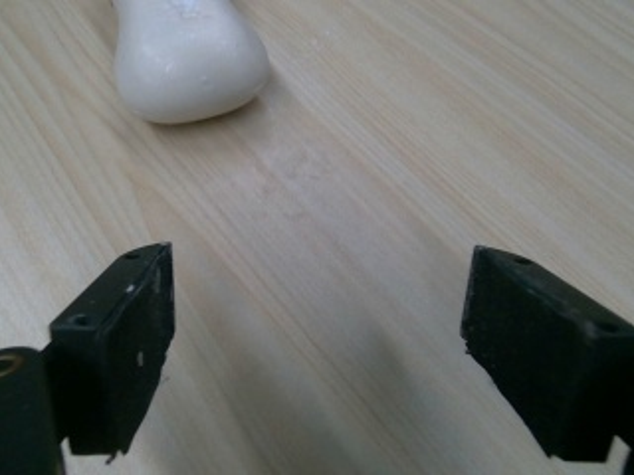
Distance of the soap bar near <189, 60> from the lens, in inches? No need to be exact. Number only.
5

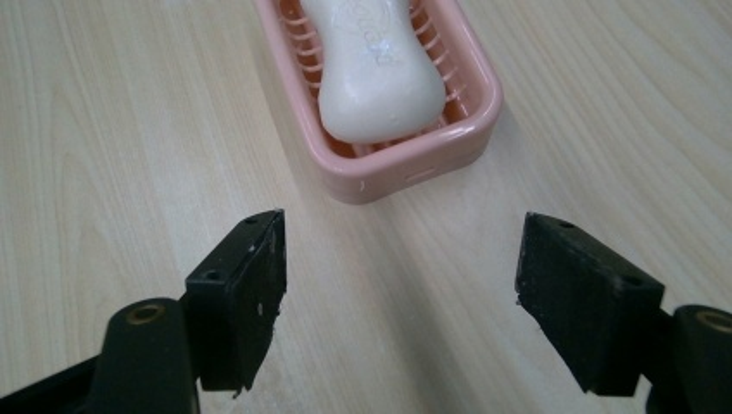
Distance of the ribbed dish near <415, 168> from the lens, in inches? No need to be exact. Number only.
6

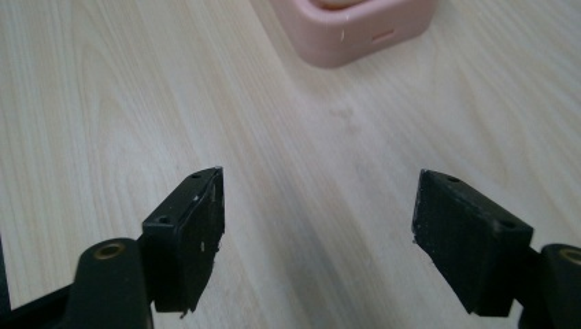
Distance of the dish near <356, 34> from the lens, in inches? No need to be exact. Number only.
6

